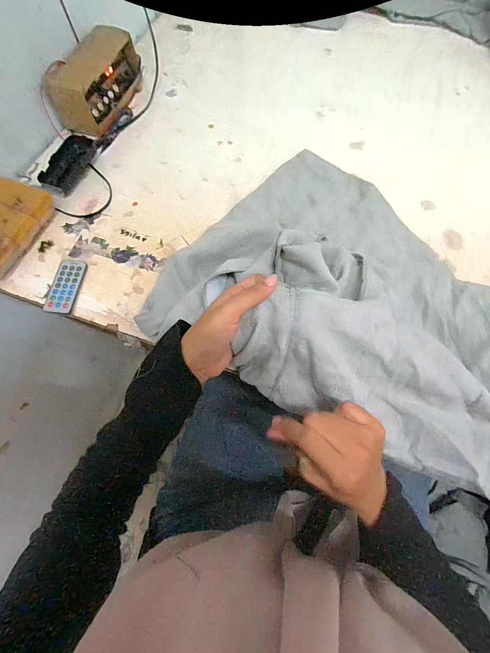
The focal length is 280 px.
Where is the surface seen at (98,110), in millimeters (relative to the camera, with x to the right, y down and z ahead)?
(-255, -376, 494)

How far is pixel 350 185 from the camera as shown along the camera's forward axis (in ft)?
1.475

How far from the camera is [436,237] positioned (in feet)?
1.407

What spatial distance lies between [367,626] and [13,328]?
29.01 inches

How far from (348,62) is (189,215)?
484 mm

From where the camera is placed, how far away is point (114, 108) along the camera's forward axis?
1.691ft

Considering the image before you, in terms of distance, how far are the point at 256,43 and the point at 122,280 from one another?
58.8cm

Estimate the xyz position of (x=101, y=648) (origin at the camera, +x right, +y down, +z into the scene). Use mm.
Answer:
(-77, 172, 151)

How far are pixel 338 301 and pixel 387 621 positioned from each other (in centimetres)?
26.3

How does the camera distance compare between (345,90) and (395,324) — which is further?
(345,90)

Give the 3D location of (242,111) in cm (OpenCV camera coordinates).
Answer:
(-0.4, -40.6, 53.4)

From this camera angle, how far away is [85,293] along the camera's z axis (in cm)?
40.2

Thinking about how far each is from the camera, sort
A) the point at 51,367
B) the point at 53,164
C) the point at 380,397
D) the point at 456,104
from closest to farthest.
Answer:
the point at 380,397
the point at 53,164
the point at 456,104
the point at 51,367

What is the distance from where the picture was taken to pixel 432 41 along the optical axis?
57.2cm

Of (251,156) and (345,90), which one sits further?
(345,90)

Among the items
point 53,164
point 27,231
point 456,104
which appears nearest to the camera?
point 27,231

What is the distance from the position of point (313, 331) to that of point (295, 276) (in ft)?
0.246

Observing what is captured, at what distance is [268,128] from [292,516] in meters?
0.626

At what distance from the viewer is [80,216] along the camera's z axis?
44.8cm

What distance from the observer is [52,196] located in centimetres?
43.3

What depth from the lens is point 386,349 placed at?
0.299 m

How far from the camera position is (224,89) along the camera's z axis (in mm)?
552

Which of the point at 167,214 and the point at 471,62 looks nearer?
the point at 167,214
